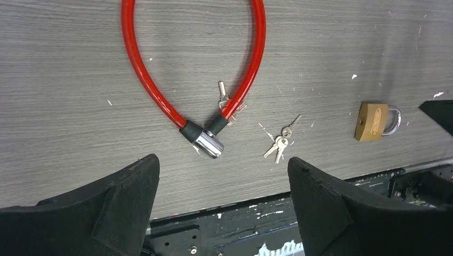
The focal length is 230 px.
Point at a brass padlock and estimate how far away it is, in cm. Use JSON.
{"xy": [373, 114], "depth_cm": 38.9}
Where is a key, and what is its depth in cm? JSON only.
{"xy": [287, 133], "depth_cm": 35.9}
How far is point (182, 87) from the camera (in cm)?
28.8
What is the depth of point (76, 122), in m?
0.260
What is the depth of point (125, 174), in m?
0.101
